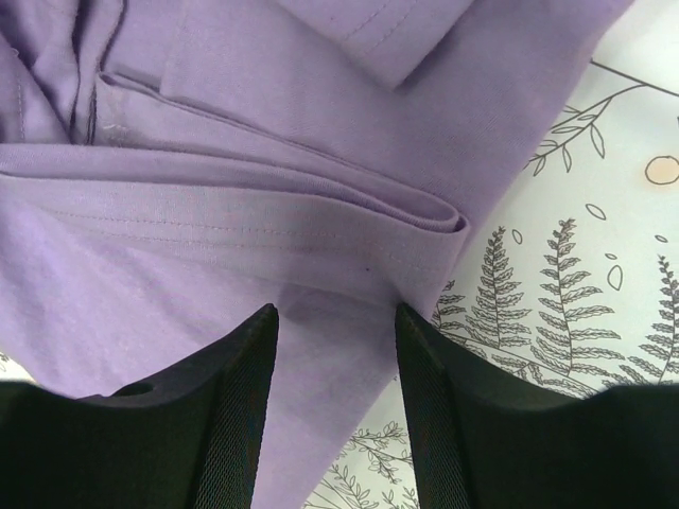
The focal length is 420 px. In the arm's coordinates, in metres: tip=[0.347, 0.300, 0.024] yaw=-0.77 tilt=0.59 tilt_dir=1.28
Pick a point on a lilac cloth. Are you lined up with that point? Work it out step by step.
Lilac cloth: pixel (300, 156)
Spot straight below the gripper: (338, 309)
Error right in the image ≈ -0.012 m
Error up in the image ≈ 0.054 m
Image right, in the arm's axes = (cos(yaw), sin(yaw)) = (cos(-0.77), sin(-0.77)) = (0.718, -0.696)
Image up, in the arm's axes = (-sin(yaw), cos(yaw)) = (0.696, 0.718)
Move = error right × image right + error up × image up = -0.012 × (0.718, -0.696) + 0.054 × (0.696, 0.718) = (0.029, 0.047) m
New position = tip + move = (0.347, 0.300) + (0.029, 0.047) = (0.376, 0.347) m
Distance to move = √(0.029² + 0.047²) = 0.055 m
Lined up (within 0.02 m)? 0.055 ≥ 0.02, so no
